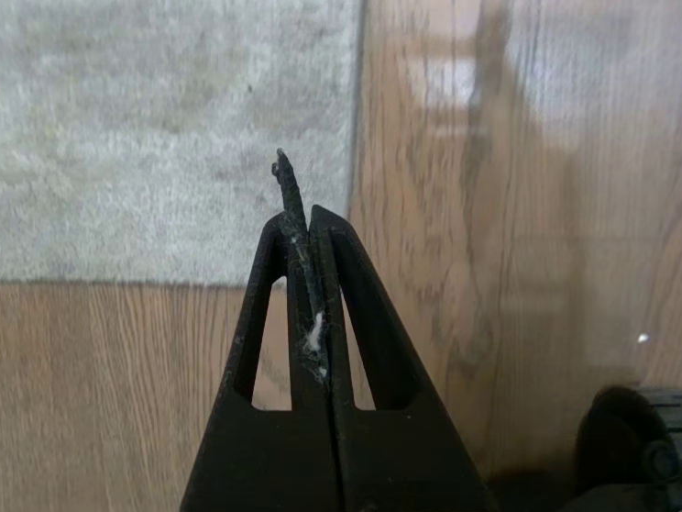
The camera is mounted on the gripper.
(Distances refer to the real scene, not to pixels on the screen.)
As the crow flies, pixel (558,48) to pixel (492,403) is 32.3 cm.
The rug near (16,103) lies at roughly 45.6 cm from the camera.
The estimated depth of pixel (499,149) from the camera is 53.0 cm.
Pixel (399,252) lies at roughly 54.4 cm from the camera.
